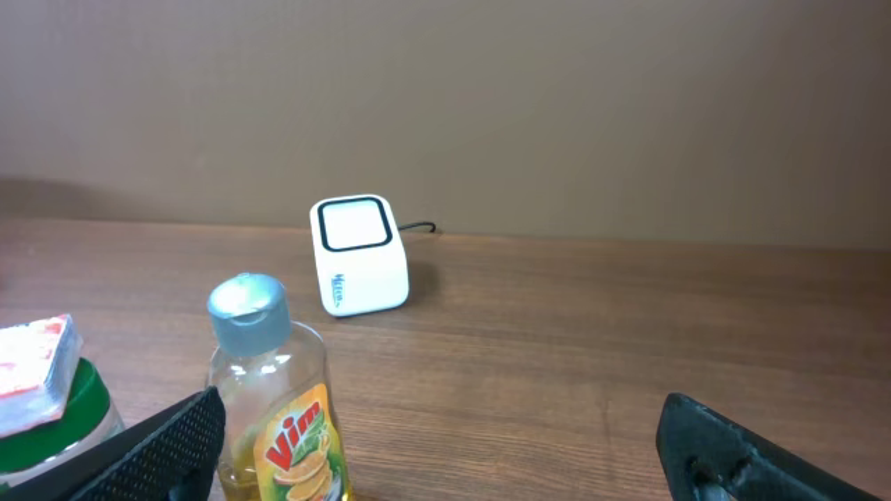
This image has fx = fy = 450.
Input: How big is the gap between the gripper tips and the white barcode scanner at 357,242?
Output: 15.0 inches
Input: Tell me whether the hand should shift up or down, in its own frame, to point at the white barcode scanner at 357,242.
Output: down
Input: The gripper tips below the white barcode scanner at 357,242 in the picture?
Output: yes
